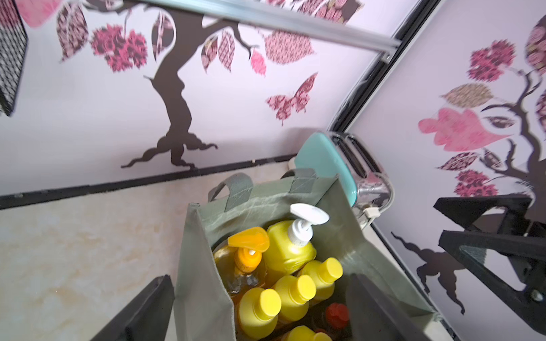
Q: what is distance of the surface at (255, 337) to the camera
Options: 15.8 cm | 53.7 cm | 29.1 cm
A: 29.1 cm
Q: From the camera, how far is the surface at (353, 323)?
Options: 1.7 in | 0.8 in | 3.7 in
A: 3.7 in
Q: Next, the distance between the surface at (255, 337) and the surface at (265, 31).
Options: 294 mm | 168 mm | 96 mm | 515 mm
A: 515 mm
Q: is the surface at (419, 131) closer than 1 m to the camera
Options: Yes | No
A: Yes
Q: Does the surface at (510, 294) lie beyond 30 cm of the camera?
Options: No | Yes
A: No
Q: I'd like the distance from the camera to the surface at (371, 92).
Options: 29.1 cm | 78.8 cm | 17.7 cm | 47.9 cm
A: 78.8 cm
